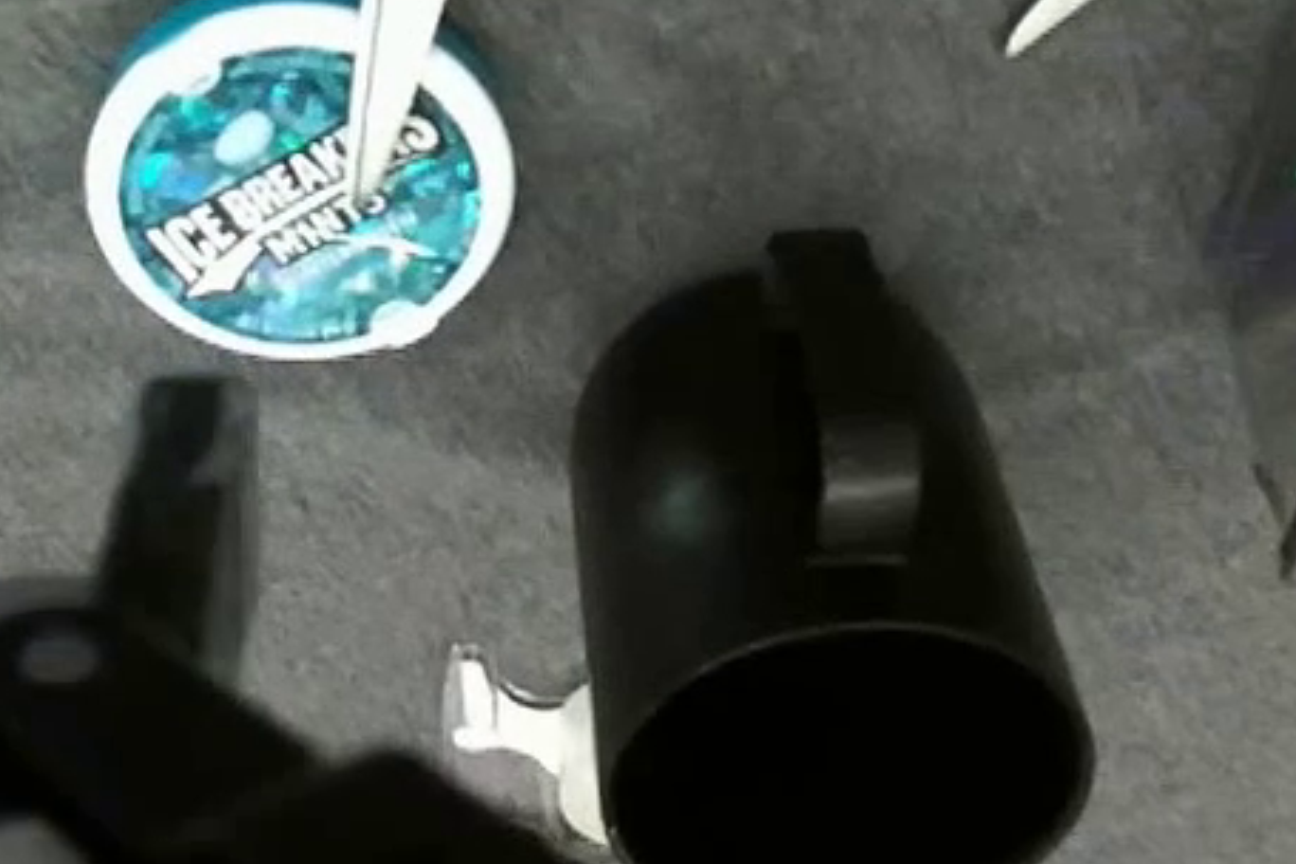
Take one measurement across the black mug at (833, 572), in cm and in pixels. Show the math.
True span ~ 7.8 cm
Edges: (582, 608), (1023, 545)
Apparent span = sqrt((1023 - 582)**2 + (608 - 545)**2) = 445 px
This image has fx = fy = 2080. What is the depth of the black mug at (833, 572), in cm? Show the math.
Depth = focal length * true span / apparent span = 2080 * 7.8 / 445 = 36.5 cm
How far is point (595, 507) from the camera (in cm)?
39.1
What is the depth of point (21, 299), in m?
0.422
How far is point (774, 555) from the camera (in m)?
0.345
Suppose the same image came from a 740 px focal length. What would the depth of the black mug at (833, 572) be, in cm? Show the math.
Depth = focal length * true span / apparent span = 740 * 7.8 / 445 = 13.0 cm
